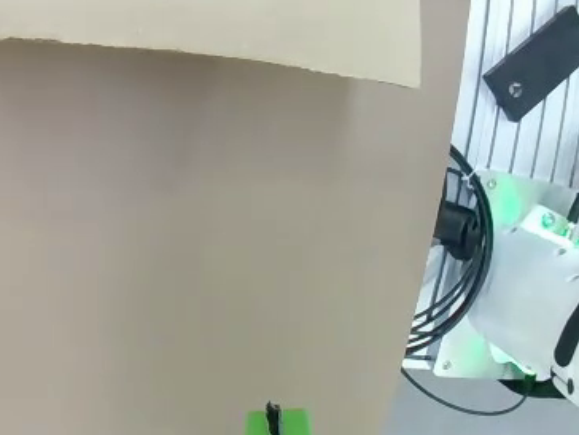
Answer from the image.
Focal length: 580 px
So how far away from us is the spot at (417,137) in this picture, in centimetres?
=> 42.9 centimetres
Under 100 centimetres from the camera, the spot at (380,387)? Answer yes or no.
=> yes
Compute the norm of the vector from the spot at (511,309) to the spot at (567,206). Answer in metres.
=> 0.161 metres
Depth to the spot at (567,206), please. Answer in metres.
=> 0.614 metres
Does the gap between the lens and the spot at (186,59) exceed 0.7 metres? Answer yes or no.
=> no
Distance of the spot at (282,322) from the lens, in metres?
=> 0.442 metres
